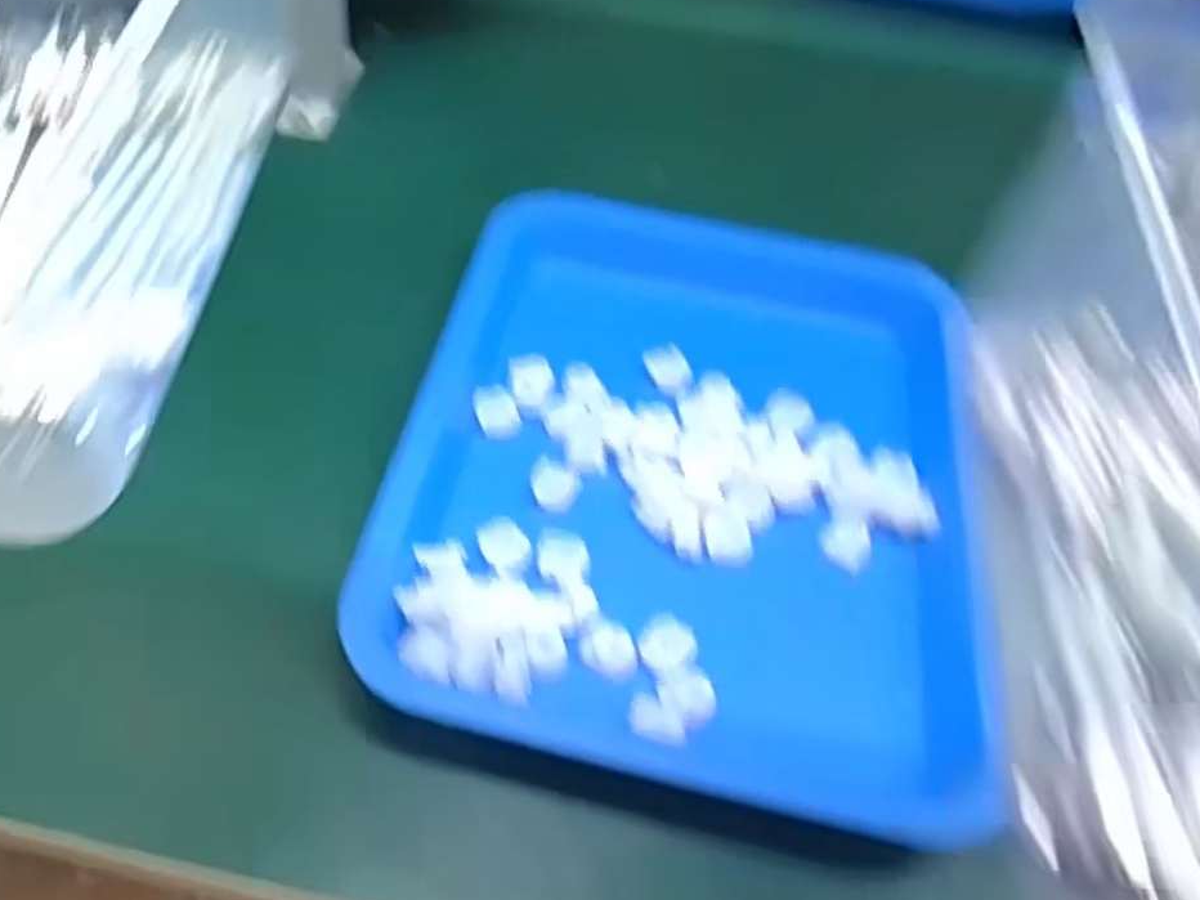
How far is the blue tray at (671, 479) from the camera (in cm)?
40.0
